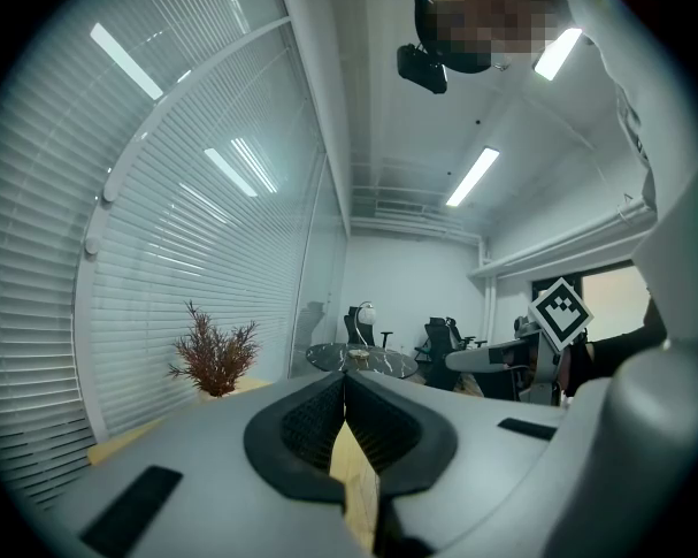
Camera distance of pixel column 480, row 254 in cm? -> It's 310 centimetres away.
Camera distance of pixel column 276, row 200 in cm? -> It's 80 centimetres away.
Camera distance of pixel column 212, row 362 in cm? -> It's 30 centimetres away.
